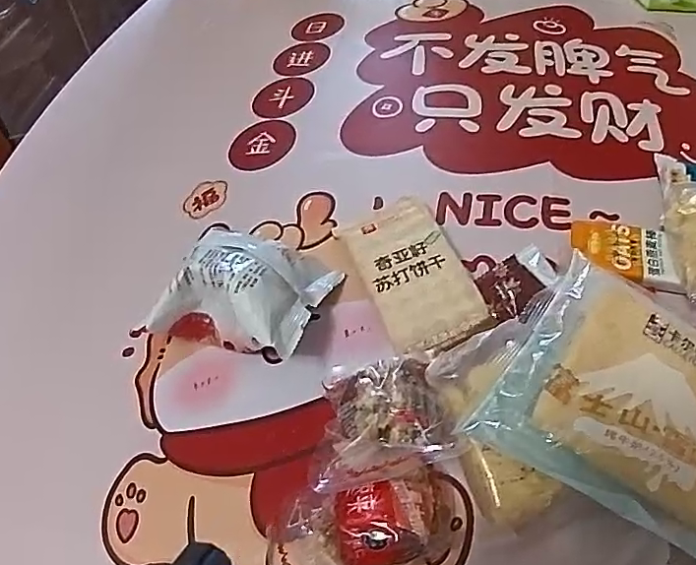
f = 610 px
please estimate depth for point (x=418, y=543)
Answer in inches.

9.4

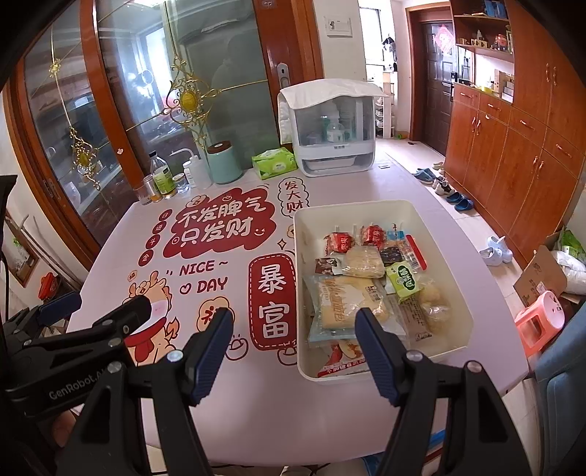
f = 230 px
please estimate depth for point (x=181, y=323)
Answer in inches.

14.6

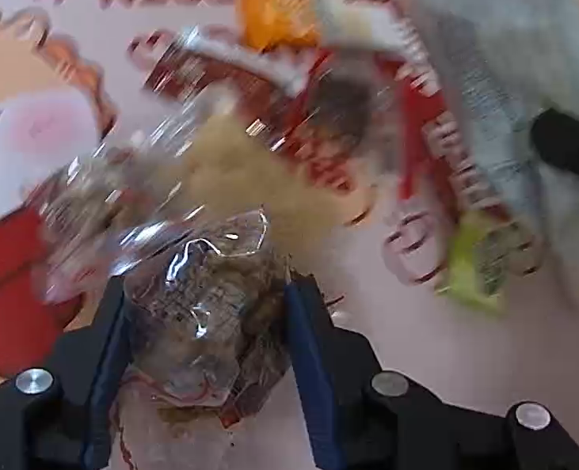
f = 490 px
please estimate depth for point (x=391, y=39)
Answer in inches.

11.9

